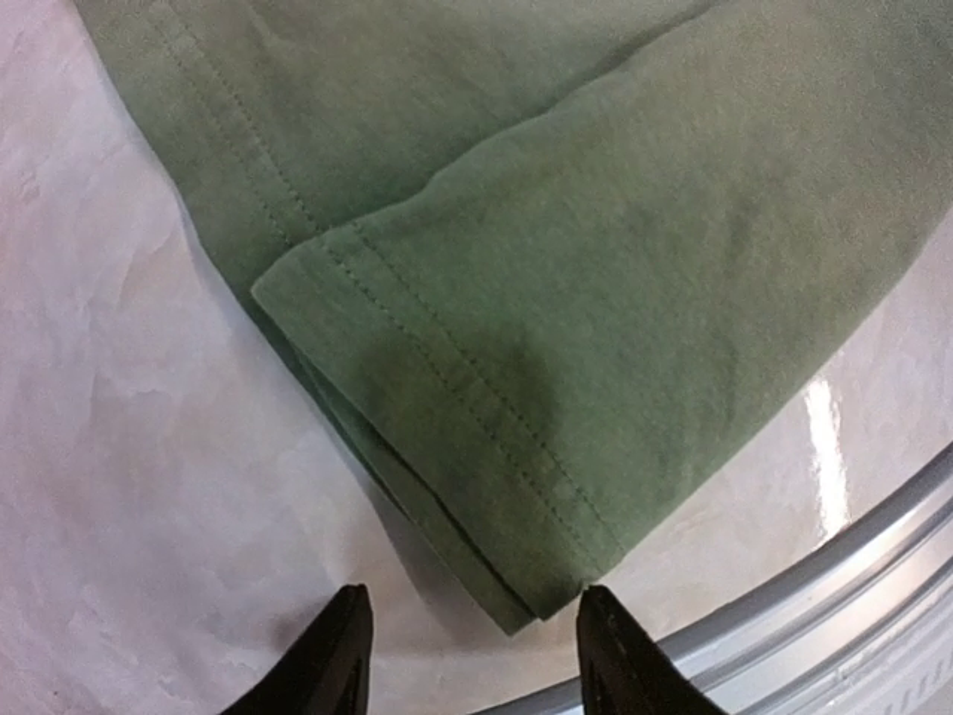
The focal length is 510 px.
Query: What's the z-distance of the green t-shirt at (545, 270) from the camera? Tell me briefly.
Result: Looks like 0.101 m.
